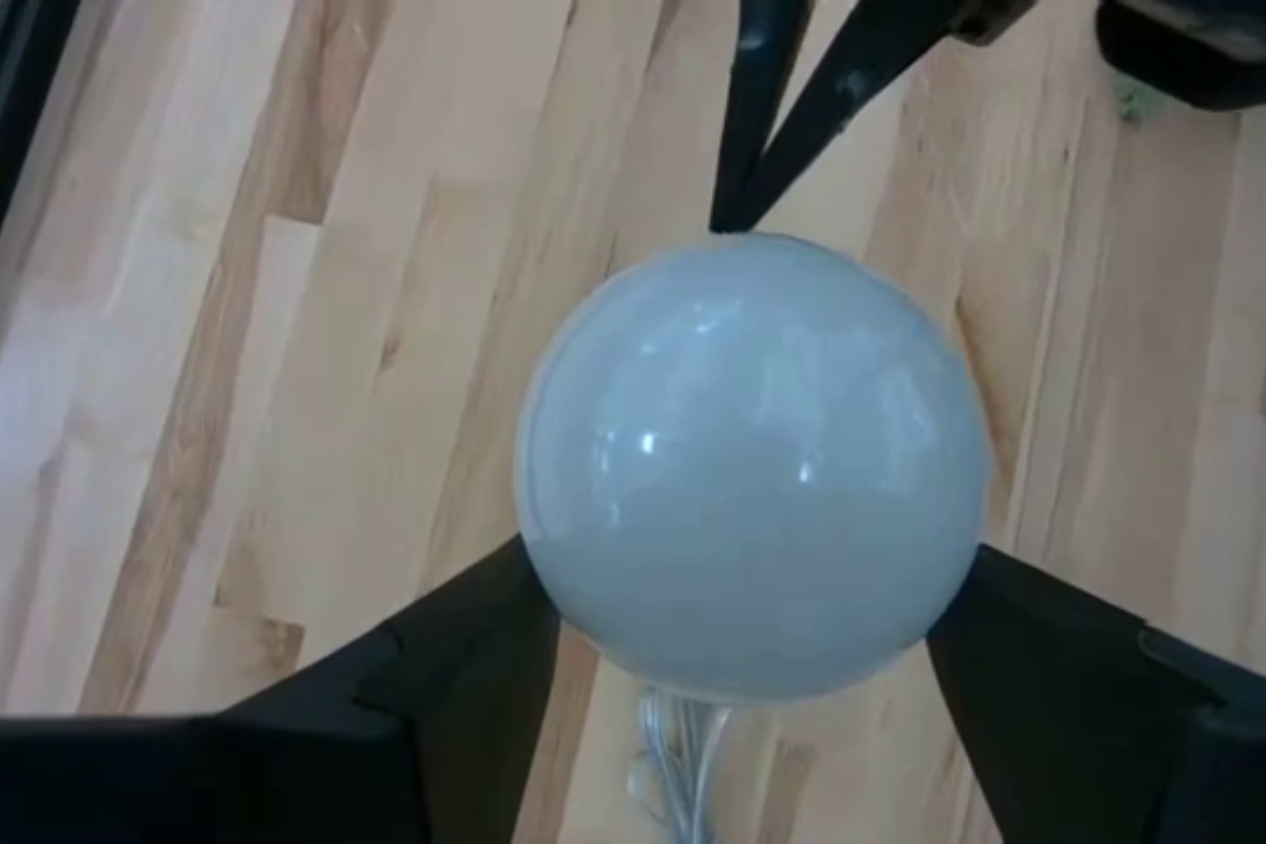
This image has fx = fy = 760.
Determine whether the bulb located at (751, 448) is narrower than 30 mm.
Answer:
No.
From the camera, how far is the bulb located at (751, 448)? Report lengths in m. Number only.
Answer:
0.081
